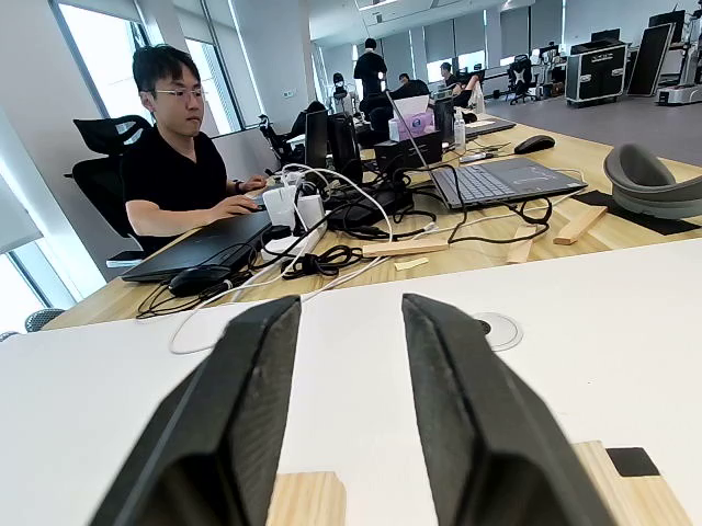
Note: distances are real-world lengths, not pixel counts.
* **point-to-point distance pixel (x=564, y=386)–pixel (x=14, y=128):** 1804mm
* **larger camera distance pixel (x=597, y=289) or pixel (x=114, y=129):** Pixel (x=114, y=129)
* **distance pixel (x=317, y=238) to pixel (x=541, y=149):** 763mm
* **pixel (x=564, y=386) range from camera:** 254mm
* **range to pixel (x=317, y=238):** 654mm
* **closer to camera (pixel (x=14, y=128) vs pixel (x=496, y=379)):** Pixel (x=496, y=379)
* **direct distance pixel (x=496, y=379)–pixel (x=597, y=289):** 363mm
